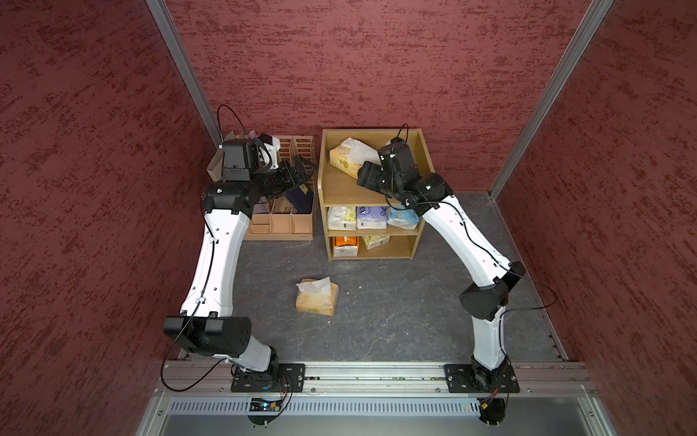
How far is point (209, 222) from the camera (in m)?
0.458
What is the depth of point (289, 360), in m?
0.791
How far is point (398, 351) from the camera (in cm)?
80.5
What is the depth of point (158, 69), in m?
0.739
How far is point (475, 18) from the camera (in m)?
0.743
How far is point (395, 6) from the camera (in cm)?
71.9
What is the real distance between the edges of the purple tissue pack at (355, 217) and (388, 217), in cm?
10.5
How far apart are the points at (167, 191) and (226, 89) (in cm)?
40.1
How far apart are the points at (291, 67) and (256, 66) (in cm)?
11.1
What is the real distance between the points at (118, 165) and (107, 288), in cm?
28.3
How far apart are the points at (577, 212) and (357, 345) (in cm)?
79.0
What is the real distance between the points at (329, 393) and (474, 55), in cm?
109.4
